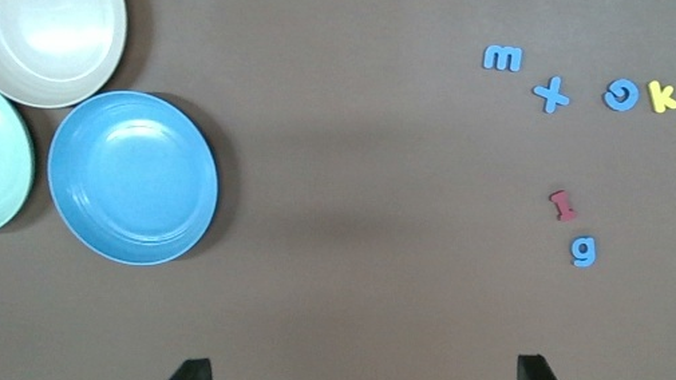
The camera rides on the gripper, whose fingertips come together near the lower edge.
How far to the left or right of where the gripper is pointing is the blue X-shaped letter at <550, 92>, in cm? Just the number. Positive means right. 17.0
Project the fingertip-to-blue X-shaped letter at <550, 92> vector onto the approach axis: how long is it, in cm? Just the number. 38.5
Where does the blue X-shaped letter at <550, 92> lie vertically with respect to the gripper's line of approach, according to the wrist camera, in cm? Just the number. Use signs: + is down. -10.2
